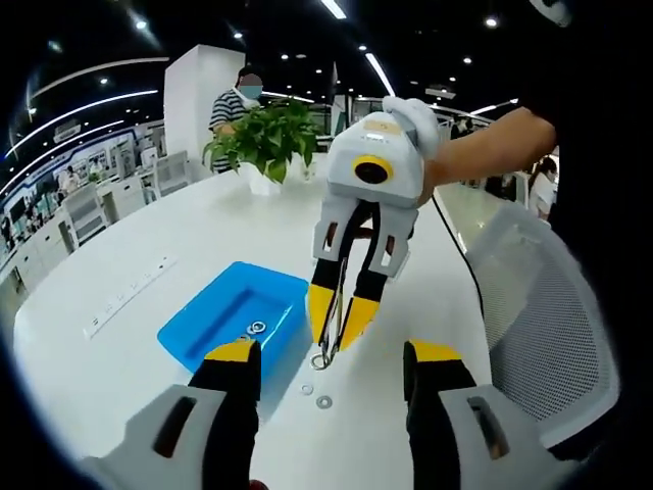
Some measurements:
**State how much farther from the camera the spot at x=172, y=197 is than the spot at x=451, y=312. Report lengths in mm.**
491 mm.

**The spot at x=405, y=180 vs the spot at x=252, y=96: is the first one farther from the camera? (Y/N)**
N.

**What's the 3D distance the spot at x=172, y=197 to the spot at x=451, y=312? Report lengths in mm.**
1075 mm.

